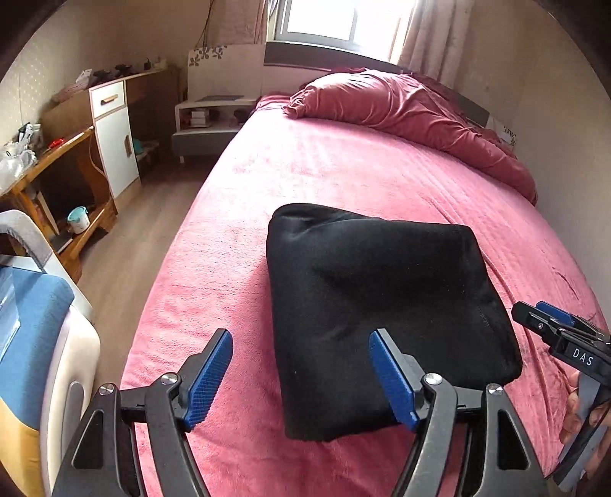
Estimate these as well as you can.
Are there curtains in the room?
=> Yes, there are curtains beside the window.
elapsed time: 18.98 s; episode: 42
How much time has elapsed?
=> 18.98 s
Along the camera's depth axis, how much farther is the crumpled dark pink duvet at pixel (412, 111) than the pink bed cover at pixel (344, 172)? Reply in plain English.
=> From the viewpoint, the crumpled dark pink duvet at pixel (412, 111) is farther than the pink bed cover at pixel (344, 172) by approximately 29.1 cm.
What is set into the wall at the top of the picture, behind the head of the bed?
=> A window
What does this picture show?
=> A bedroom where black grippers with blue pads are held over a bed with pink bedding and a black piece of fabric lying on it.
